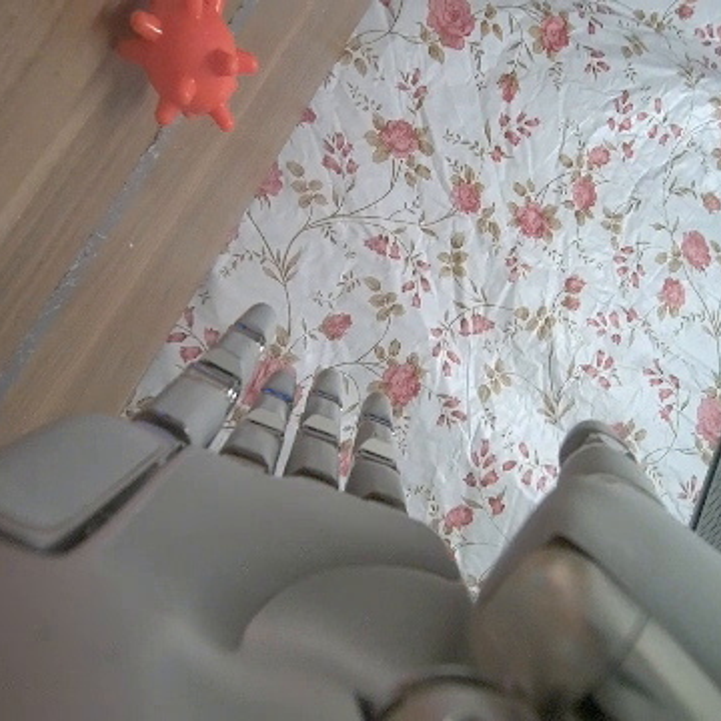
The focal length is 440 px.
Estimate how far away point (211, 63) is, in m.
0.23
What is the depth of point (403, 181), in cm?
65.4
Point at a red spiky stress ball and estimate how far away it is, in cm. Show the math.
Location: (179, 47)
Endpoints: (141, 65), (255, 65)
Span in the image = 255 − 141 = 114 px
True span ≈ 5.9 cm
Depth = focal length × true span ÷ span in the image = 440 × 5.9 ÷ 114 = 22.8 cm
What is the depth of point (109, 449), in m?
0.07
